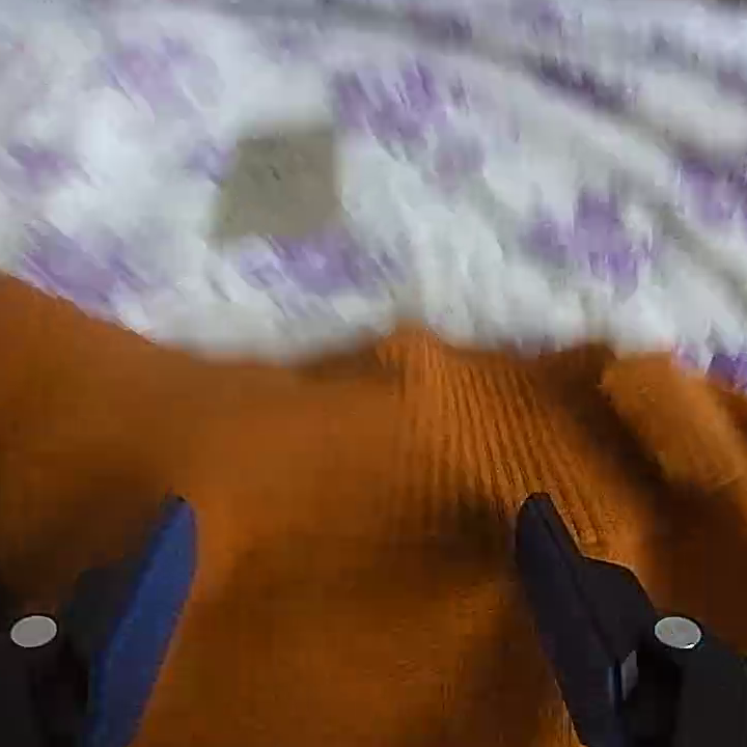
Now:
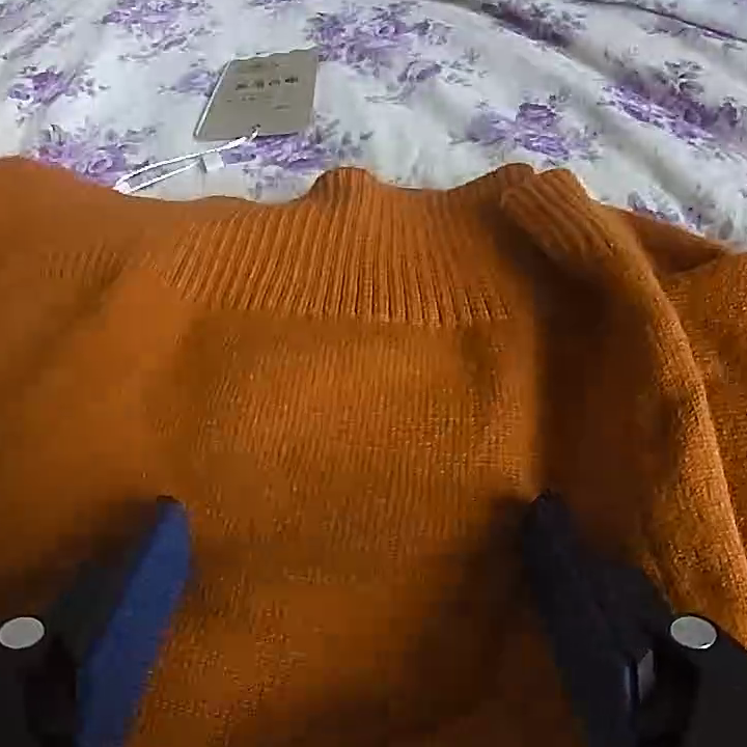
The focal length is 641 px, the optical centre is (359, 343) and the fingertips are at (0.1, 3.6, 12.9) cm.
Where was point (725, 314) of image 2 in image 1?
out of view
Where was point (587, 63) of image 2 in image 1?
[646, 145]
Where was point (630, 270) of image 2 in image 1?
[739, 483]
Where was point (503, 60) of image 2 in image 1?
[553, 142]
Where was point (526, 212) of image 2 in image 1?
[628, 411]
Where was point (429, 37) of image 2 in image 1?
[466, 110]
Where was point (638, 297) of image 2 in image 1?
out of view
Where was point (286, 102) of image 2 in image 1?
[309, 195]
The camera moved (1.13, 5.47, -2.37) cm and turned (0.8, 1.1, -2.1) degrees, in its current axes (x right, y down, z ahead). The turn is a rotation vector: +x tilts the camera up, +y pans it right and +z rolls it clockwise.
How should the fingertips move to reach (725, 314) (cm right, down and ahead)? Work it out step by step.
Match in image 1: out of view, so can't triangulate
Estimated depth ≈ 13.3 cm
Right of the camera ≈ 8.6 cm
Down from the camera ≈ -0.7 cm
Offset = (right, down, depth) − fingertips = (8.6, -0.7, 13.3) − (0.1, 3.6, 12.9) = (8.5, -4.3, 0.4) cm
Would the fingertips close on that exact spot? no
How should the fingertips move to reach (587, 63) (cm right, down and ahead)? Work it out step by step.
Match in image 1: (646, 145)
Lens distortion: too large to triangulate
Estimated depth ≈ 26.8 cm
Right of the camera ≈ 10.8 cm
Down from the camera ≈ -13.2 cm
Offset = (right, down, depth) − fingertips = (10.8, -13.2, 26.8) − (0.1, 3.6, 12.9) = (10.7, -16.8, 13.9) cm
Would the fingertips close on that exact spot? no
